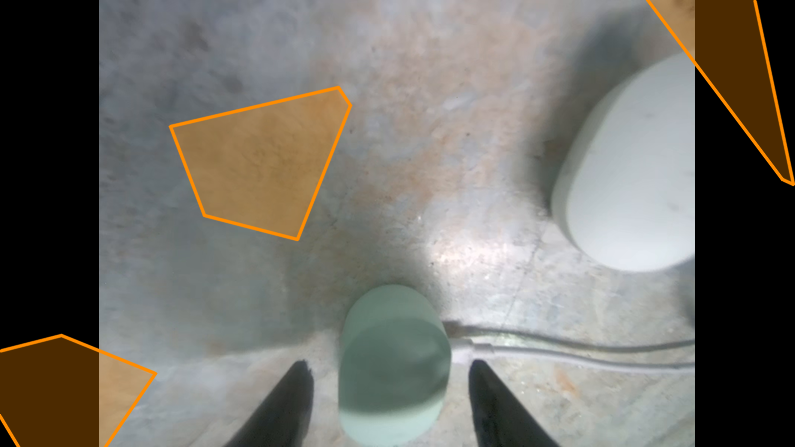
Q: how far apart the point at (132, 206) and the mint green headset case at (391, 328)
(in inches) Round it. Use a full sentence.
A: The vector from the point at (132, 206) to the mint green headset case at (391, 328) has a length of 4 inches.
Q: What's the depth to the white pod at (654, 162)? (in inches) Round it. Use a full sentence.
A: Measured from the camera, the white pod at (654, 162) is 3 inches away.
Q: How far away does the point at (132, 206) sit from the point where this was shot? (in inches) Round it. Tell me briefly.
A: The point at (132, 206) is at a depth of 3 inches.
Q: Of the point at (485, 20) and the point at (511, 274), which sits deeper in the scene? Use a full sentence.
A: Comparing the point at (511, 274) and the point at (485, 20), the more distant object is the point at (511, 274).
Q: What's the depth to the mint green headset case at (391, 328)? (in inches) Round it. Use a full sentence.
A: Along the camera's viewing axis, the mint green headset case at (391, 328) is 3 inches out.
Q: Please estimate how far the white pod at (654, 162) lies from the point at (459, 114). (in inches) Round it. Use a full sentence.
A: The point at (459, 114) lies at a distance from the white pod at (654, 162) of about 2 inches.
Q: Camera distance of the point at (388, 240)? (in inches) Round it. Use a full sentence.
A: Seen from the camera, the point at (388, 240) lies at a depth of 4 inches.
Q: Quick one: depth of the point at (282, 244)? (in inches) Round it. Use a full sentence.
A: The photo places the point at (282, 244) at a depth of 4 inches.
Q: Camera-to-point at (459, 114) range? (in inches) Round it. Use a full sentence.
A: The camera is separated from the point at (459, 114) by 3 inches.
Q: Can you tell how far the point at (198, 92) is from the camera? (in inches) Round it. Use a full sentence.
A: Relative to the camera, the point at (198, 92) sits at a depth of 3 inches.
